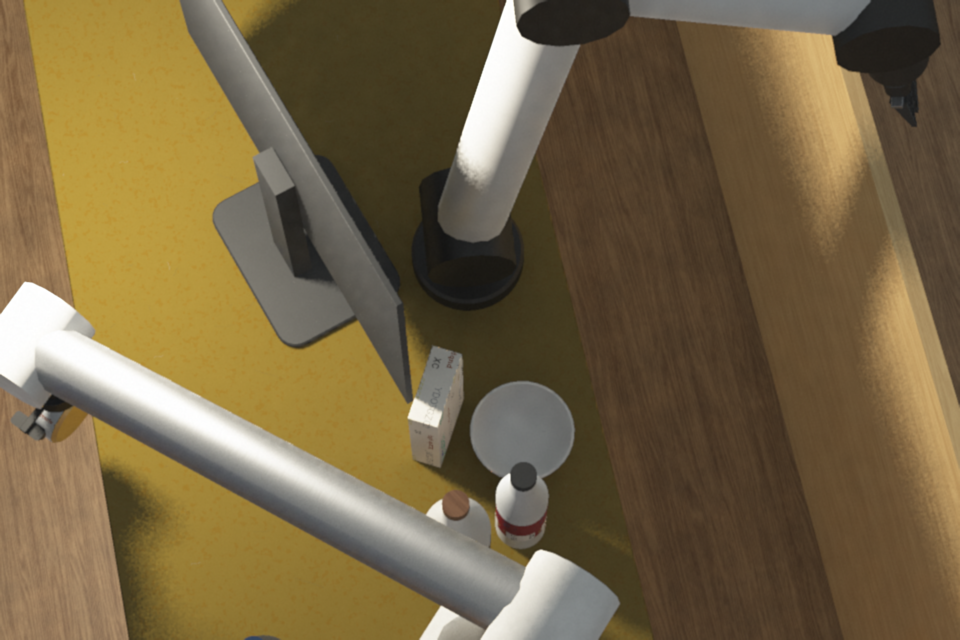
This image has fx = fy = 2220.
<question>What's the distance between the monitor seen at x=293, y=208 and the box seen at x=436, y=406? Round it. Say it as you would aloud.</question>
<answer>one foot</answer>
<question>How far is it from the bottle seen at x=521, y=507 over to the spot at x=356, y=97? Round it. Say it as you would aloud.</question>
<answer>two feet</answer>
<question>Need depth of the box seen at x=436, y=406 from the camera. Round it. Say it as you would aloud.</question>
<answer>eight feet</answer>
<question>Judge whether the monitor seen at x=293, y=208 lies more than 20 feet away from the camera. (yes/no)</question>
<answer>no</answer>
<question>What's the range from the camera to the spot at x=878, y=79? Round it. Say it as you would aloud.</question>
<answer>eight feet</answer>
